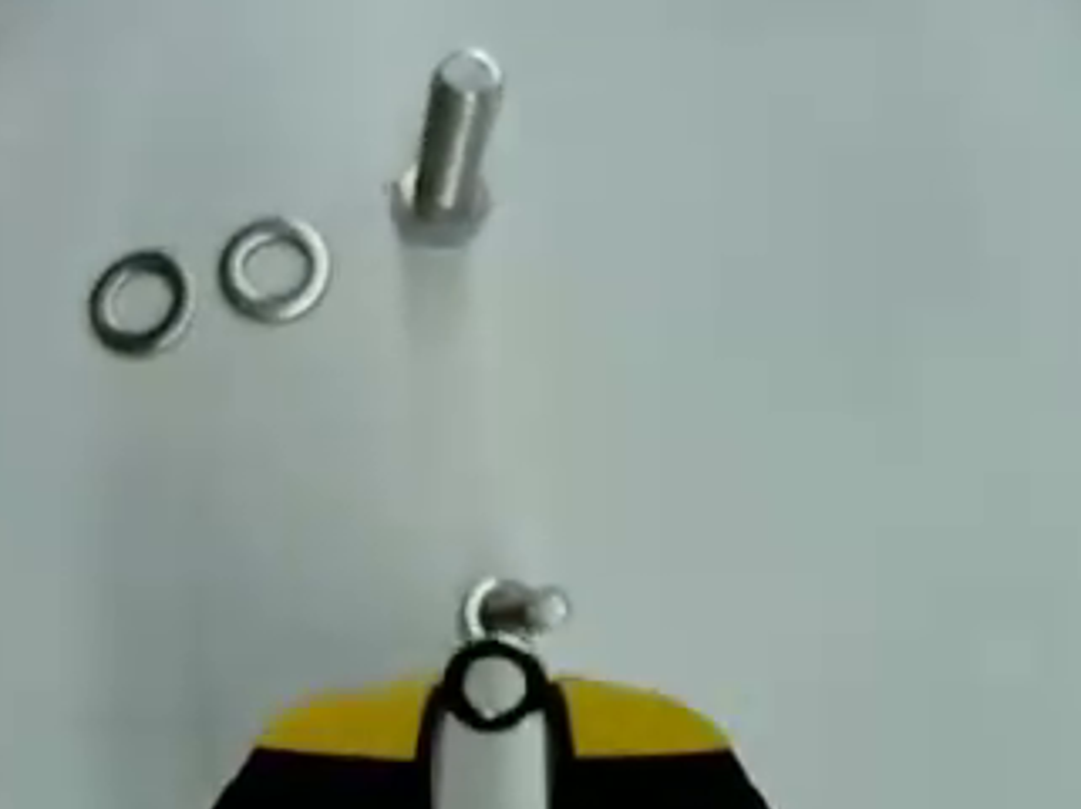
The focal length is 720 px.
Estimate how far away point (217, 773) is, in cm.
16.4
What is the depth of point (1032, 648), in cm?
21.1
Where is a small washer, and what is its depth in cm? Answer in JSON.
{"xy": [277, 230], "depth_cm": 22.3}
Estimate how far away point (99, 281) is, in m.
0.207
